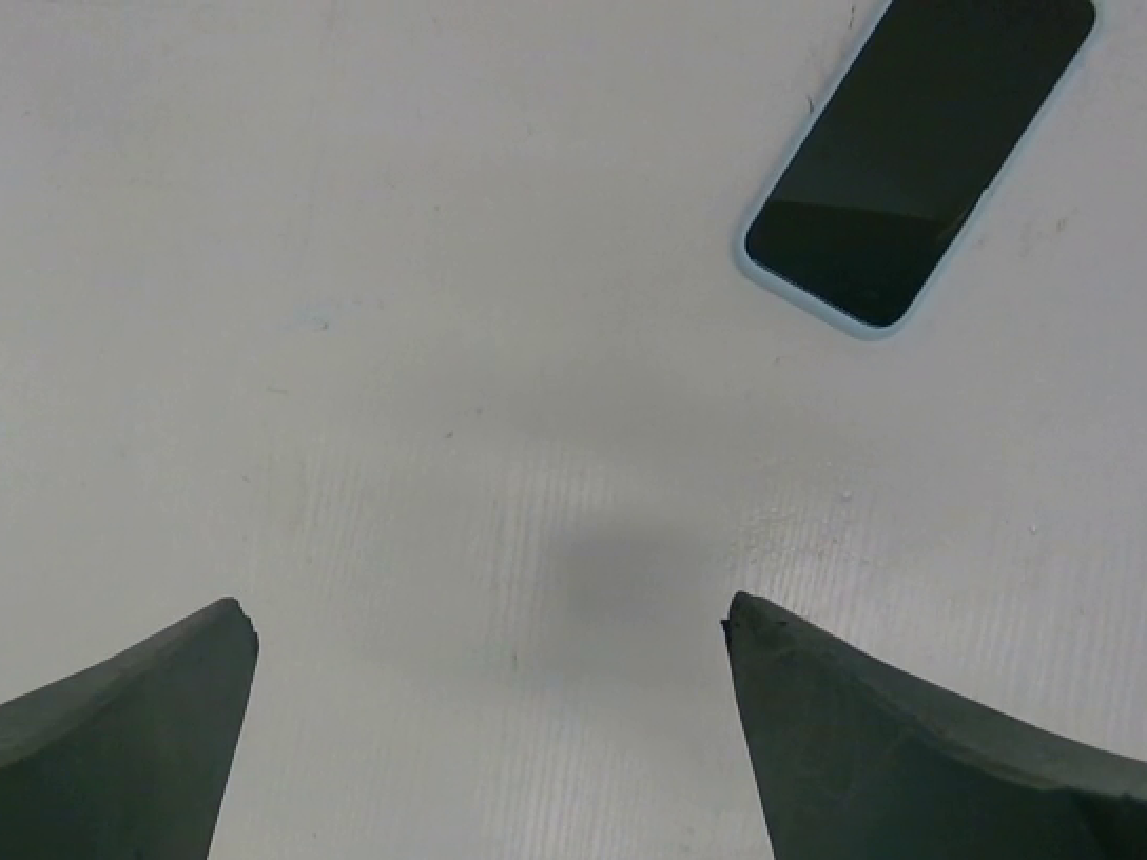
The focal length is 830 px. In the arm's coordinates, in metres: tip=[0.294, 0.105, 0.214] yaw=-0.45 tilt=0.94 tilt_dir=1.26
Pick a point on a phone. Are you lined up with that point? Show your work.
Phone: pixel (897, 163)
Going straight down, the gripper lands at: (589, 579)
Offset right in the picture ~ 0.122 m
Offset up in the picture ~ 0.160 m
Picture right, in the arm's axes = (cos(yaw), sin(yaw)) = (cos(-0.45), sin(-0.45)) = (0.900, -0.435)
Picture up, in the arm's axes = (-sin(yaw), cos(yaw)) = (0.435, 0.900)
Move = offset right * picture right + offset up * picture up = 0.122 * (0.900, -0.435) + 0.160 * (0.435, 0.900) = (0.179, 0.091) m
Target = tip + move = (0.294, 0.105) + (0.179, 0.091) = (0.473, 0.196) m
Distance to move = sqrt(0.179**2 + 0.091**2) = 0.201 m
Lined up (within 0.02 m)? 0.201 >= 0.02, so no
